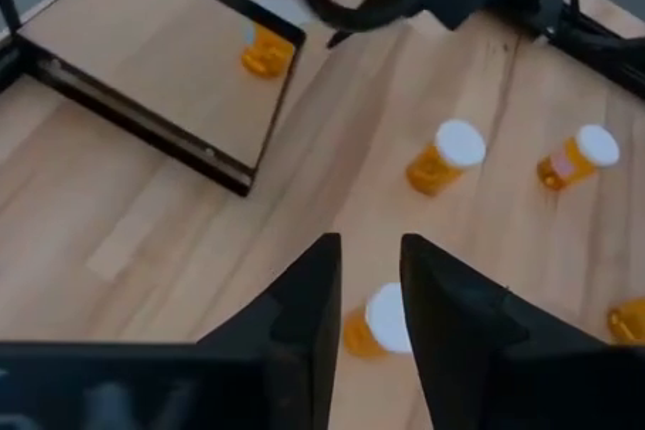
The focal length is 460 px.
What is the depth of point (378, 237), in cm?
39.5
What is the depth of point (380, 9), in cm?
27.2
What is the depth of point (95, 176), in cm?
34.1
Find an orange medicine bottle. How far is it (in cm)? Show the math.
Location: (590, 151)
Endpoints: (568, 139), (585, 176)
Size in the image = √((585 − 568)² + (176 − 139)²) = 41 px
True size ≈ 4.1 cm
Depth = focal length × true size ÷ size in the image = 460 × 4.1 ÷ 41 = 46.0 cm
